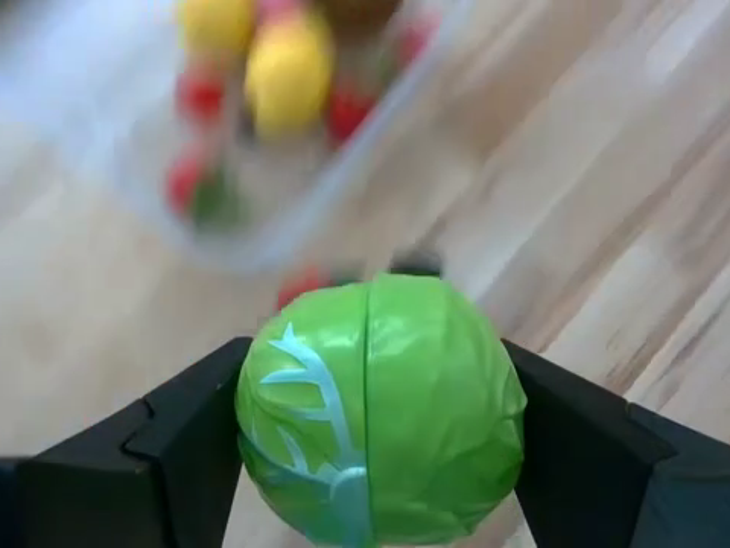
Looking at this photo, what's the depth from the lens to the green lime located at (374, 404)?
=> In camera coordinates, the green lime located at (374, 404) has a depth of 8 cm.
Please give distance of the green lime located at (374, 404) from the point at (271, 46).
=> Between the green lime located at (374, 404) and the point at (271, 46), the distance is 21 cm.
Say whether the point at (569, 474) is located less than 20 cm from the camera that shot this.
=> Yes.
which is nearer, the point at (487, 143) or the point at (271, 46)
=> Of the point at (487, 143) and the point at (271, 46), the camera is closer to the point at (271, 46).
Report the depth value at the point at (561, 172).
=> The point at (561, 172) has a depth from the camera of 27 cm.
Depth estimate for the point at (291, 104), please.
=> The point at (291, 104) appears at a camera distance of 25 cm.
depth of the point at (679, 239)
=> The point at (679, 239) is at a depth of 27 cm.
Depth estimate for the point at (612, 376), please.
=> Along the camera's viewing axis, the point at (612, 376) is 26 cm out.
